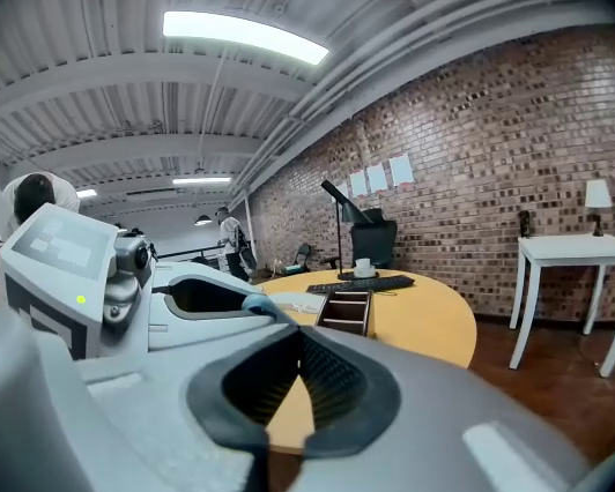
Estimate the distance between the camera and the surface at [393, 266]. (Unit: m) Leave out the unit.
1.88
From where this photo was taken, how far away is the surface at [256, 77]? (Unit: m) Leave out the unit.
1.41
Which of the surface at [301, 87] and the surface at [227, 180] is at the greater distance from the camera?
surface at [227, 180]
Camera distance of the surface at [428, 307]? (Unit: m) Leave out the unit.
0.46
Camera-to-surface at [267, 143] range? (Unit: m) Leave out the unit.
2.57
